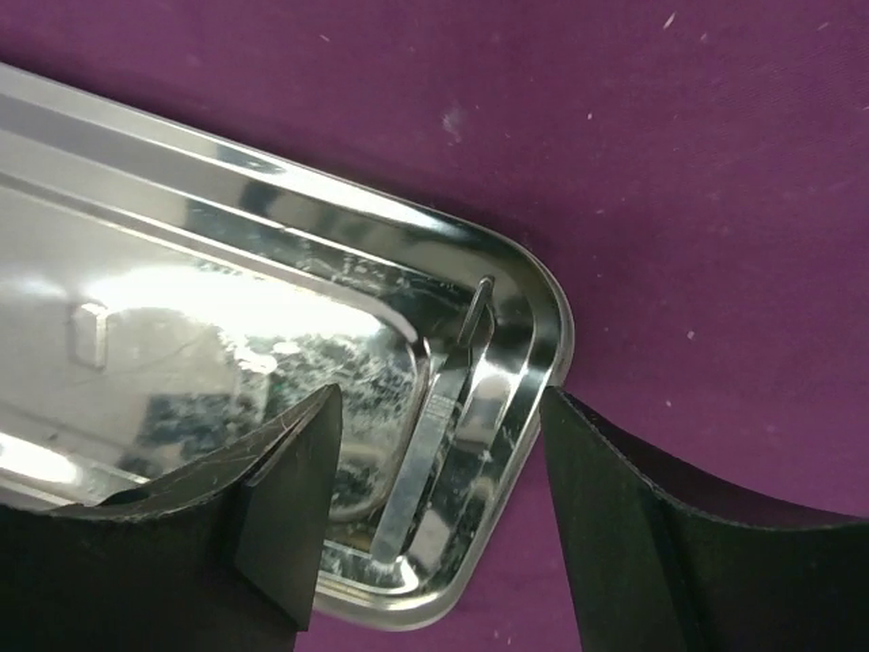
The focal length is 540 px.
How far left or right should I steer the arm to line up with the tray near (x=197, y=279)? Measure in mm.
Looks like 75 mm to the left.
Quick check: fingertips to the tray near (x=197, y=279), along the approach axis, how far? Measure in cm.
Still 3.6 cm.
